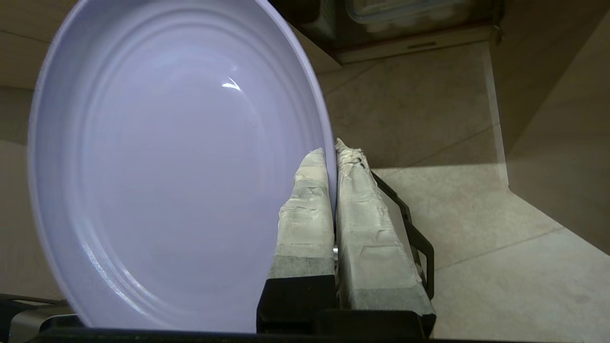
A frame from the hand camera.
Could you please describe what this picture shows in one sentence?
A gripper with two fingers wrapped in whitish tape holds a pale lavender oval dish by its rim, above a beige tiled floor beside some cabinetry.

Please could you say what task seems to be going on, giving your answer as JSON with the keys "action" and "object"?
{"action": "gripping and holding", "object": "lavender dish"}

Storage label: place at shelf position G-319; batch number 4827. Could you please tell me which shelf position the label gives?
The label gives shelf position G-319.

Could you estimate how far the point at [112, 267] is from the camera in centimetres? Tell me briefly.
17.7 cm or so.

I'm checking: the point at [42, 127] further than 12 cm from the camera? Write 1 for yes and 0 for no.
1

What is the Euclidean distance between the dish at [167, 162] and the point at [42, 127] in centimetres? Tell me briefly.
7.5 cm

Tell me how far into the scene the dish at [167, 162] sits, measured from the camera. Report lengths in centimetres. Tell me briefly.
16.9 cm from the camera.

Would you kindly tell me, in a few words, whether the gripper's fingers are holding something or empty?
Holding something by its rim

